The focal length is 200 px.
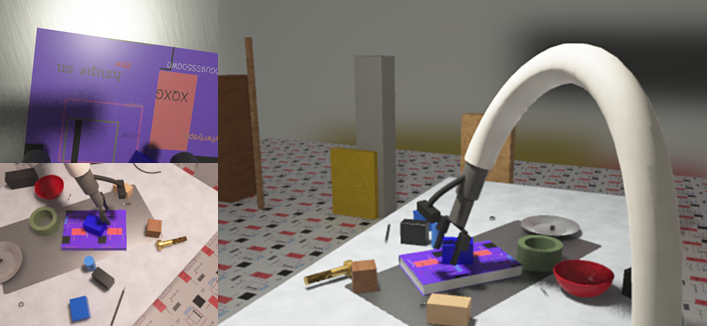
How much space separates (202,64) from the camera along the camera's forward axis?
14.6 cm

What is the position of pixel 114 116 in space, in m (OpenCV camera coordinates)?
(0.003, 0.024, 0.139)

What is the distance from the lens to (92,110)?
13.6 centimetres

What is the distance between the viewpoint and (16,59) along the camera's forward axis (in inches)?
5.89

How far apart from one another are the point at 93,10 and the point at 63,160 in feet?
0.363

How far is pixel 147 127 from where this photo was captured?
0.143 meters

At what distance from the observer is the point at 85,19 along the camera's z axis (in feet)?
0.512

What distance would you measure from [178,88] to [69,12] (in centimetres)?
9.7

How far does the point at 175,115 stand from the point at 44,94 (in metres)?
0.090

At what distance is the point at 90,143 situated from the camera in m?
0.137

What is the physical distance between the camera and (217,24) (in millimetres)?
174

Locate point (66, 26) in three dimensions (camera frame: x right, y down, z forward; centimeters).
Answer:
(-3.2, -4.2, 15.4)

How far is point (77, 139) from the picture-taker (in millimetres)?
136

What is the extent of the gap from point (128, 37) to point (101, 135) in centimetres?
7.8

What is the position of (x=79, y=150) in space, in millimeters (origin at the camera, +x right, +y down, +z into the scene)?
(-20, 46, 136)

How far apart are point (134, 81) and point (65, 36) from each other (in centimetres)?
5.4

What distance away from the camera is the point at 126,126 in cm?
14.1
